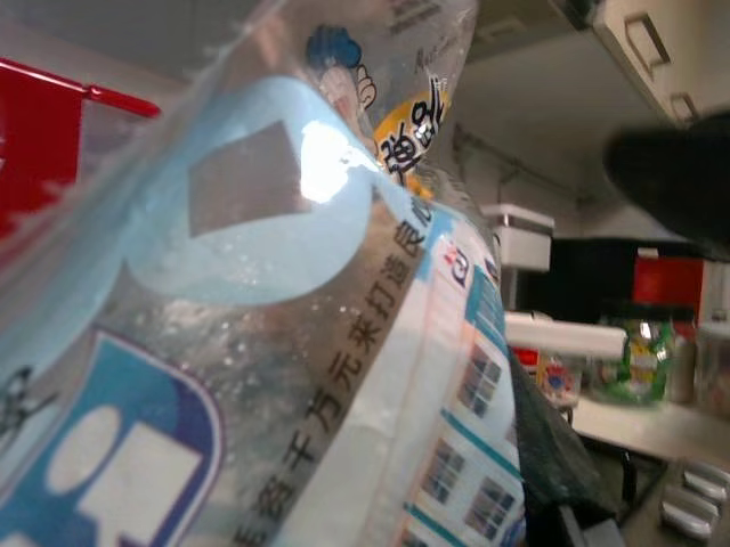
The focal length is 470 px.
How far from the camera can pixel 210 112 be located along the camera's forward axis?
57 millimetres

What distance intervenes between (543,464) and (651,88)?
919mm

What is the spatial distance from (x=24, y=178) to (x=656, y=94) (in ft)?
3.005

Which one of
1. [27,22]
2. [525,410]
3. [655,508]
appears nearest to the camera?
[525,410]

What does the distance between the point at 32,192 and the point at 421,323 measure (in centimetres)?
28.3

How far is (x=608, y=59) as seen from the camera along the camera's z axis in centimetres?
71.4

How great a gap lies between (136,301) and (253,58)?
0.061 meters

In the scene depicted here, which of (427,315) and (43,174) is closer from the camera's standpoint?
(427,315)

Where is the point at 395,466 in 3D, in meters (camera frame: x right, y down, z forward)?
(0.003, 0.019, 0.047)

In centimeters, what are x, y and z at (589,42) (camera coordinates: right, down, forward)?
(32.2, -34.5, 67.5)

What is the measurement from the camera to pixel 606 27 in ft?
2.094

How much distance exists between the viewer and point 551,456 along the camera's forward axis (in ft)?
0.205

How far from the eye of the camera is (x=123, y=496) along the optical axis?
0.040 m

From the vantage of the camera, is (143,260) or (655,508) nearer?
(143,260)

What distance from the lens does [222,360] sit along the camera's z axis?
44mm

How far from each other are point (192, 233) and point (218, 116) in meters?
0.016

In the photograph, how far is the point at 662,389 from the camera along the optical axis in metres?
0.657

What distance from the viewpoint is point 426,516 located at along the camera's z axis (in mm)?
48

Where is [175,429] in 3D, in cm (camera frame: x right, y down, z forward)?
(-1.8, 1.4, 4.1)

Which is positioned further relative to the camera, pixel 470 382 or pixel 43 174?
pixel 43 174

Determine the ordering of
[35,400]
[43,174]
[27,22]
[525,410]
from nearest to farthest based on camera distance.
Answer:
[35,400]
[525,410]
[43,174]
[27,22]

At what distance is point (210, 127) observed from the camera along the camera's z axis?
0.055 m
